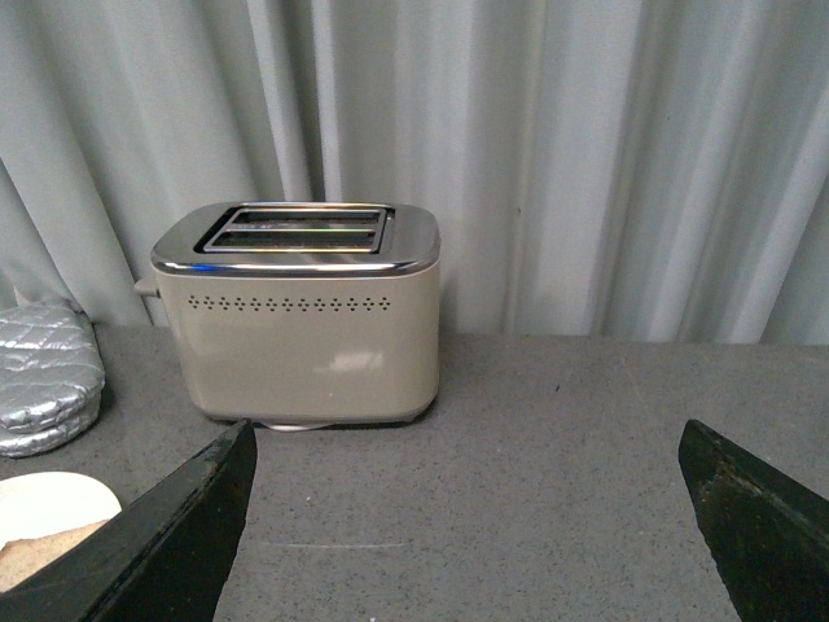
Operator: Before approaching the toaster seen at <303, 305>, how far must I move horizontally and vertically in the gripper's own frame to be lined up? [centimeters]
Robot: 10.2 cm to the left / 13.7 cm down
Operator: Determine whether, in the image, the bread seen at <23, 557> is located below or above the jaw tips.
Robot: below
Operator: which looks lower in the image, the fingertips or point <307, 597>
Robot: point <307, 597>
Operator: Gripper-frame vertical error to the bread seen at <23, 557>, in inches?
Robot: 11.2 in down
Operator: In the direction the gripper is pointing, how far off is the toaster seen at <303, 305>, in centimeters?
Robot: ~30.2 cm
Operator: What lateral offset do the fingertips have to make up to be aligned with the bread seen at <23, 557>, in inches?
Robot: 12.0 in to the left
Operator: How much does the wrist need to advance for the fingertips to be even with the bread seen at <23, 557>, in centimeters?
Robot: ~16.8 cm
